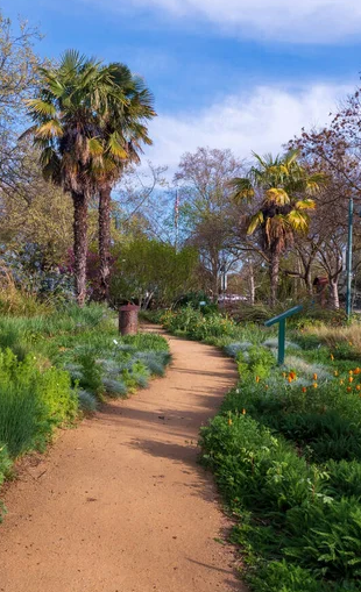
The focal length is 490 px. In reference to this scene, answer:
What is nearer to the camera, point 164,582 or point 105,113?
point 164,582

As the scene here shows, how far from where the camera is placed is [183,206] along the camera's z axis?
30667 mm

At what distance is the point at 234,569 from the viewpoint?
9.54 feet

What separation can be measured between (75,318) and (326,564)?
8955 mm

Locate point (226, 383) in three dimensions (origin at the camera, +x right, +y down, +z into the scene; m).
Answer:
(0.72, 1.37, 7.78)

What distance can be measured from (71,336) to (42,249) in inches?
414

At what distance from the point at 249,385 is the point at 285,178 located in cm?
1398

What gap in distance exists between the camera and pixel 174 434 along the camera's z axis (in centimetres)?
531

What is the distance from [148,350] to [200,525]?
5469 millimetres

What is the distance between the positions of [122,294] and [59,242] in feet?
11.9

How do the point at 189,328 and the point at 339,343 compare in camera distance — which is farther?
the point at 189,328

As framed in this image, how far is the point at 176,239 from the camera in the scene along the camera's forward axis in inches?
1249

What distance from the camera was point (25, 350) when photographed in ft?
21.6

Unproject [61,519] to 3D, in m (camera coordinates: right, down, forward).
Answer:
(-0.82, 1.53, 3.40)

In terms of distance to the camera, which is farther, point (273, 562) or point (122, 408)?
point (122, 408)

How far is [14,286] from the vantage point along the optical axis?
12.1 m

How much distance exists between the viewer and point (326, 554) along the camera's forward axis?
2713mm

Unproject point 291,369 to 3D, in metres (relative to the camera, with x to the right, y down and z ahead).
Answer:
(1.63, 1.08, 7.25)

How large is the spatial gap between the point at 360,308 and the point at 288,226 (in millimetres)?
47239

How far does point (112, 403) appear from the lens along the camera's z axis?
6.37 meters

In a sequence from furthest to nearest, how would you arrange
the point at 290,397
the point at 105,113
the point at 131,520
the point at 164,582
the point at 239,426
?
the point at 105,113
the point at 290,397
the point at 239,426
the point at 131,520
the point at 164,582

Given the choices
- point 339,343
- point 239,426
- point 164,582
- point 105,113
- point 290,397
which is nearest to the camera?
point 164,582

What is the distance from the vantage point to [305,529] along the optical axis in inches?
123
